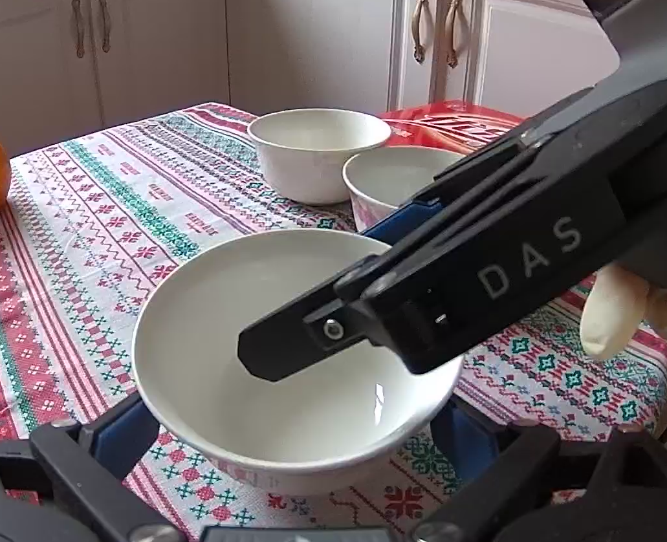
deeper object, the spot at pixel [452, 195] vs the spot at pixel [404, 46]: the spot at pixel [404, 46]
deeper object, the spot at pixel [223, 81] vs the spot at pixel [568, 82]: the spot at pixel [223, 81]
deeper object, the spot at pixel [286, 520] vs the spot at pixel [379, 304]: the spot at pixel [286, 520]
depth reading for the spot at pixel [288, 180]: 34 centimeters
distance from the spot at pixel [568, 82] to the spot at pixel [223, 81]: 90 centimeters
